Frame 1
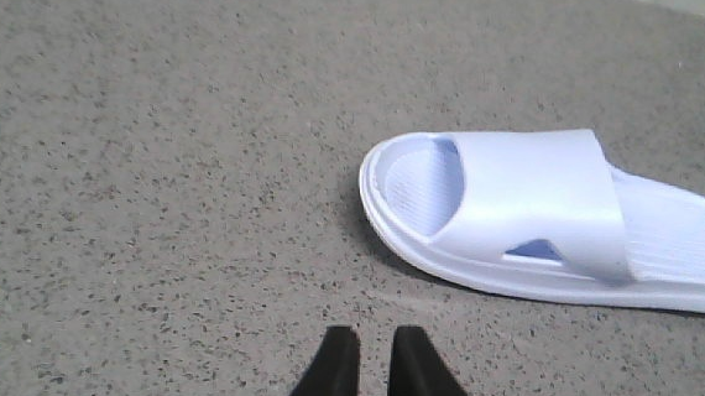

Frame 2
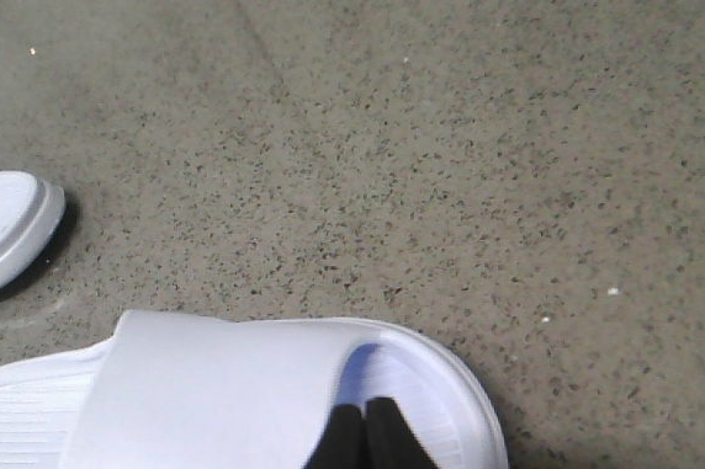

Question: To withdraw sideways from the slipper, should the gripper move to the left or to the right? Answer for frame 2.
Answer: right

